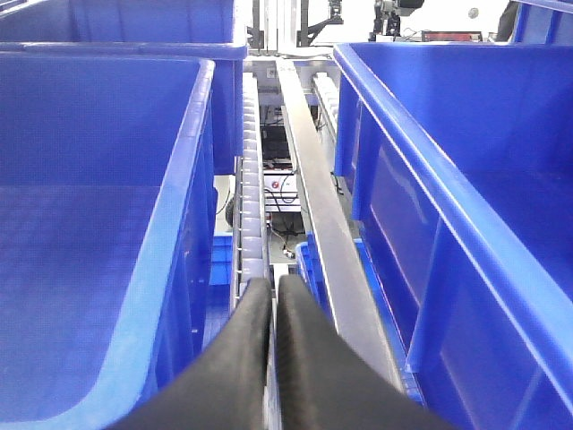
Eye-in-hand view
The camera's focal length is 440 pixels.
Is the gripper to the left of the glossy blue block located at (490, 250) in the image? Yep
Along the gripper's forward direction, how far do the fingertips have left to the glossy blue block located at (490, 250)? That'd be 6.6 cm.
